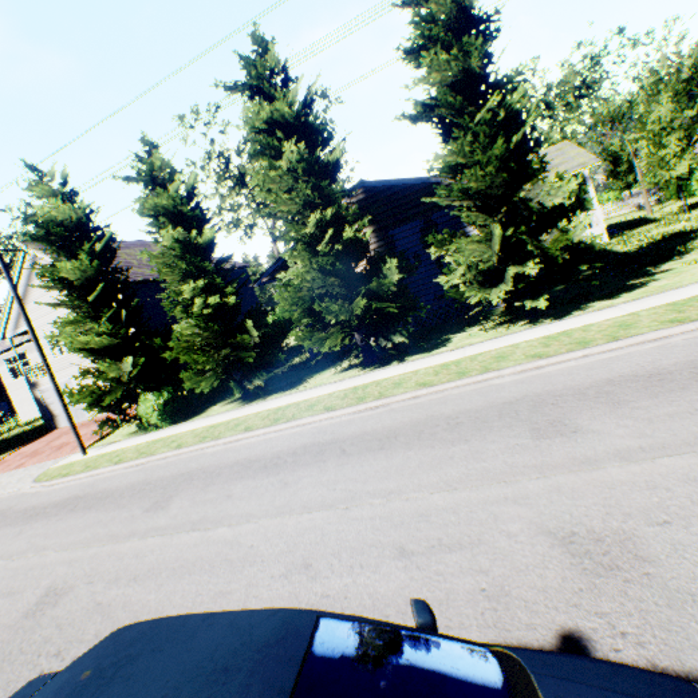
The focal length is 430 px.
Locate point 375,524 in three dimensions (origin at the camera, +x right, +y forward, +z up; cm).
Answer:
(34, 592, -234)

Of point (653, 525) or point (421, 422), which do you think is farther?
point (421, 422)

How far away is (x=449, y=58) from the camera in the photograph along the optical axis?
37.5 ft

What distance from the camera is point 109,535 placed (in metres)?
8.67

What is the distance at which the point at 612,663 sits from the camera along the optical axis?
233 cm

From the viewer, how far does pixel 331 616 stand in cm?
249

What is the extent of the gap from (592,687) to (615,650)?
5.19 ft

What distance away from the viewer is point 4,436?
28610 mm

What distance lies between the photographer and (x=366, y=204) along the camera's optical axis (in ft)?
58.5

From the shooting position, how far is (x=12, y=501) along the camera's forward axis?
14339 millimetres

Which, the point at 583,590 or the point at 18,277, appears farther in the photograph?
the point at 18,277

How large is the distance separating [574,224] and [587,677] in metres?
12.0

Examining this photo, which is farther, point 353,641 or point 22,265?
point 22,265

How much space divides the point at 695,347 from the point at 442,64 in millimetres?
9276

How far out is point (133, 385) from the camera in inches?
702

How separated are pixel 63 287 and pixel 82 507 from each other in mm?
10590

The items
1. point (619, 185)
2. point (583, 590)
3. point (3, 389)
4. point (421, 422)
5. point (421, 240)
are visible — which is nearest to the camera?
point (583, 590)

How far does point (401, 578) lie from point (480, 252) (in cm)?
1010

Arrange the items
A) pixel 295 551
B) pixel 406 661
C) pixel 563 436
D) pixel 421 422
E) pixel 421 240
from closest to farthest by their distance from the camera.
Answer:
pixel 406 661
pixel 295 551
pixel 563 436
pixel 421 422
pixel 421 240

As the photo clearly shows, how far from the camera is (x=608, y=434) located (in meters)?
6.14

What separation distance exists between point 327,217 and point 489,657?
1285cm

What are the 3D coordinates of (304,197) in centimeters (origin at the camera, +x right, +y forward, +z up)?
(-145, 1346, 489)

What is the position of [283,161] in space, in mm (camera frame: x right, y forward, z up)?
(-2139, 13407, 6069)
